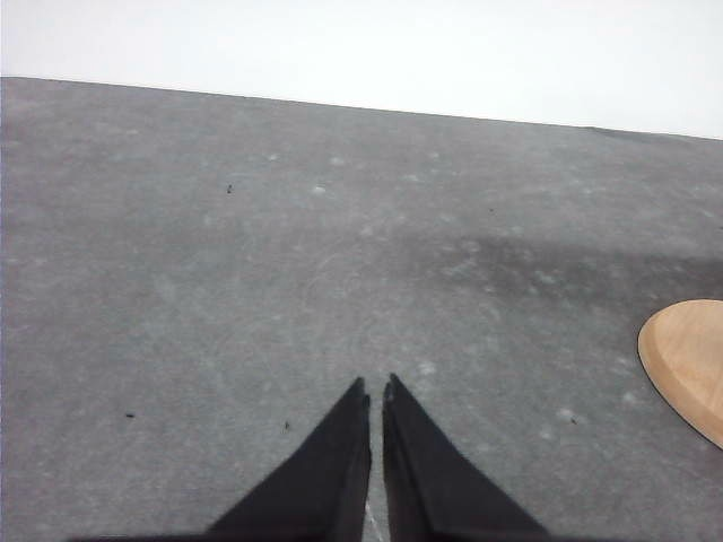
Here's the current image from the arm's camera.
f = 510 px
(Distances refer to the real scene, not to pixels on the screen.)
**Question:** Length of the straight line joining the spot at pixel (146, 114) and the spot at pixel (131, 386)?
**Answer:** 433 millimetres

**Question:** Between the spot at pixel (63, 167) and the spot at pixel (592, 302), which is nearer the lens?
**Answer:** The spot at pixel (592, 302)

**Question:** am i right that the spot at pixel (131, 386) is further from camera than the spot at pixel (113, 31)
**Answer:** No

